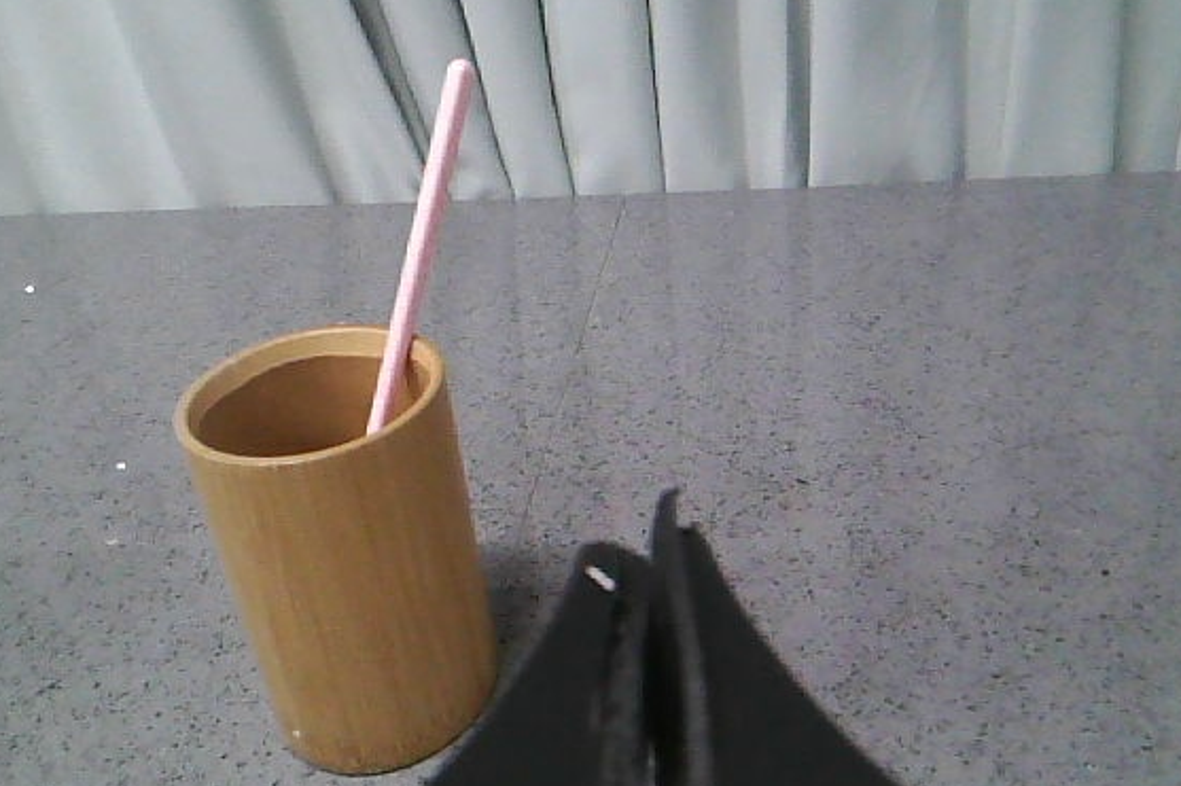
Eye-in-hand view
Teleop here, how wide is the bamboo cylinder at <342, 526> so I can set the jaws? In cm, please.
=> 7.7 cm
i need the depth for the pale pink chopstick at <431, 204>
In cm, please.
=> 34.2 cm
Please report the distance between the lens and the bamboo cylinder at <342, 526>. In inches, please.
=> 12.0 in
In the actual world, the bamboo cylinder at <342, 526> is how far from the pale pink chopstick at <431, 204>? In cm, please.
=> 10.7 cm
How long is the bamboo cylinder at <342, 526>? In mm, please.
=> 149 mm
